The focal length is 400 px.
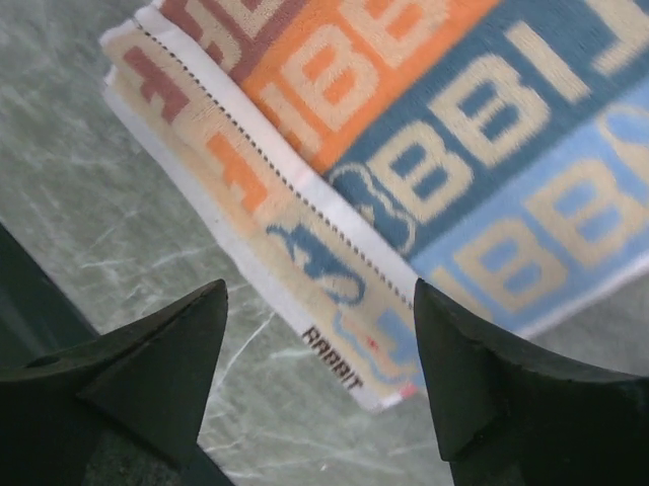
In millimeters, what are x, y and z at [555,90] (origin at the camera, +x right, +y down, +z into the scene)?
(92, -62, 164)

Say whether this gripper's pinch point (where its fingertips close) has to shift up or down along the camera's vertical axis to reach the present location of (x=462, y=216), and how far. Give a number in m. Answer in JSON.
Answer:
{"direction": "up", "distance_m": 0.030}

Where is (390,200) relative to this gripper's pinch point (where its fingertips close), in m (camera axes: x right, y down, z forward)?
(0.034, -0.038, 0.045)

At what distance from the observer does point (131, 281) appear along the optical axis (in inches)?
10.69

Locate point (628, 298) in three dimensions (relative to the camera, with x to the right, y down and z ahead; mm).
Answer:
(137, 27, 182)

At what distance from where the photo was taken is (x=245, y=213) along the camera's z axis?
20.6cm

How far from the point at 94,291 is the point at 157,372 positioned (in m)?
0.233

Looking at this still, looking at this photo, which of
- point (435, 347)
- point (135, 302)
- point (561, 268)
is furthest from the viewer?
point (135, 302)

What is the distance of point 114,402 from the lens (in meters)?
0.074

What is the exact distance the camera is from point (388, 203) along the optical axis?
19.5 cm

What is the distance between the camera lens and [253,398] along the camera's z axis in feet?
0.868

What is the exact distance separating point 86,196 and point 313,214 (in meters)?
0.168

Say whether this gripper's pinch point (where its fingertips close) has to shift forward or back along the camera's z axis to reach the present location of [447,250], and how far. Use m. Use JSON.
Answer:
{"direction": "forward", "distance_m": 0.043}

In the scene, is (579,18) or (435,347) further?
(579,18)

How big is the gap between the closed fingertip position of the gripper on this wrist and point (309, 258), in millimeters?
55

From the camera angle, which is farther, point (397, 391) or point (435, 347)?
point (397, 391)

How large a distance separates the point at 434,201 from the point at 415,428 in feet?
0.448

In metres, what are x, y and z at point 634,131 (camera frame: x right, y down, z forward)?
(0.122, -0.044, 0.159)

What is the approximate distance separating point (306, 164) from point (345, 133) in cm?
2.5

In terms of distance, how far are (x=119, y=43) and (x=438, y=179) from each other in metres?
0.176

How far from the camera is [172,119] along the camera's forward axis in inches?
8.02

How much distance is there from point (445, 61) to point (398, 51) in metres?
0.021

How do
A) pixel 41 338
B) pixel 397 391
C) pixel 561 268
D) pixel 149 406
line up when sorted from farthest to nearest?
pixel 41 338 → pixel 397 391 → pixel 561 268 → pixel 149 406

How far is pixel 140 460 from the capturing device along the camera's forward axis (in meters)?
0.084

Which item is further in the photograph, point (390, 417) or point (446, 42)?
point (390, 417)

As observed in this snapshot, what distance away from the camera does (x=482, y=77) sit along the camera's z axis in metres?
0.170

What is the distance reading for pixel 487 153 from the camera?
17.7 centimetres
